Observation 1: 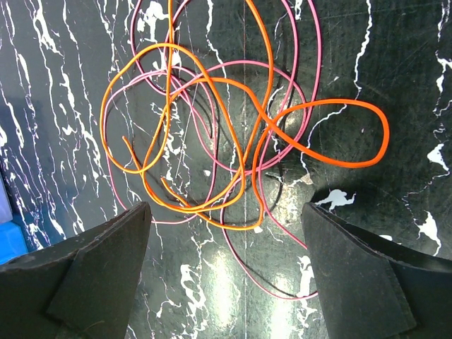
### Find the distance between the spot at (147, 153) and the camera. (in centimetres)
~20.6 cm.

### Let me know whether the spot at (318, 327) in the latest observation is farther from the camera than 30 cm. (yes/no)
No.

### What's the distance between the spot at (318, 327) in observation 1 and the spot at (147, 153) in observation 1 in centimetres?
~16.7 cm.

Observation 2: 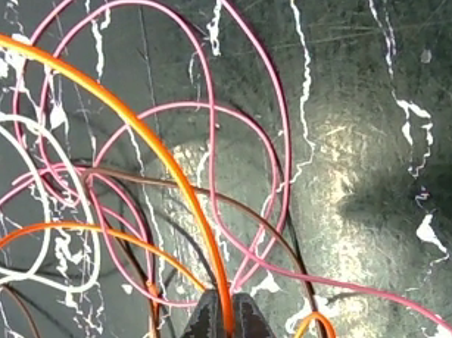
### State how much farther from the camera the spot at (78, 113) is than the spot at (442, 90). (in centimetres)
~7.0 cm.

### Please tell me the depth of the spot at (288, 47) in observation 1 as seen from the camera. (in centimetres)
~13.3 cm.

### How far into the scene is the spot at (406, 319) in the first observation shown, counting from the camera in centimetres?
~6.4 cm.

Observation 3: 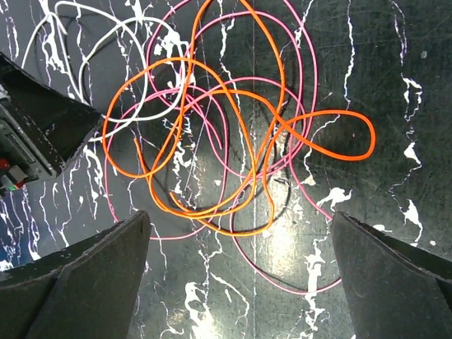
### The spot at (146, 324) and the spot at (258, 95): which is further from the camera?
The spot at (146, 324).

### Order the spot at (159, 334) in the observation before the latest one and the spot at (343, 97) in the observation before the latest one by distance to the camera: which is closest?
The spot at (343, 97) in the observation before the latest one.

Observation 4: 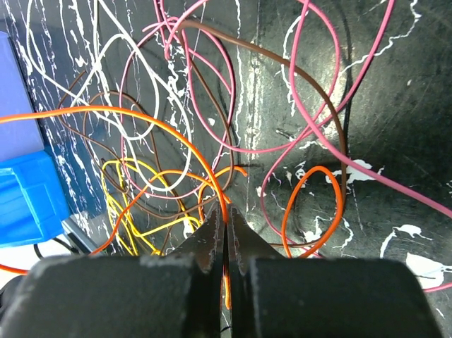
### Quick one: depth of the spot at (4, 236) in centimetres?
~46.2 cm.

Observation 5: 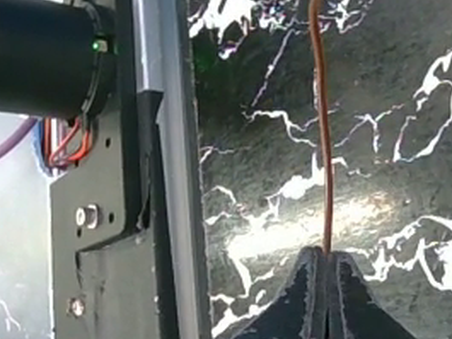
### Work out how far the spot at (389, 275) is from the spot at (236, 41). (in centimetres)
~13.1 cm.

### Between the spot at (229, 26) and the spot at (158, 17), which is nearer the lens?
The spot at (229, 26).

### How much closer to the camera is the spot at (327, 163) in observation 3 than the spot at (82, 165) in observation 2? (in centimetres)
4.1 cm.

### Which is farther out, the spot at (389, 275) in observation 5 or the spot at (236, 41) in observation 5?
The spot at (236, 41) in observation 5.

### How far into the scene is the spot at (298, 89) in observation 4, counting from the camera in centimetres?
~11.6 cm.

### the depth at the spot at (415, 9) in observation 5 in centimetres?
~20.9 cm.

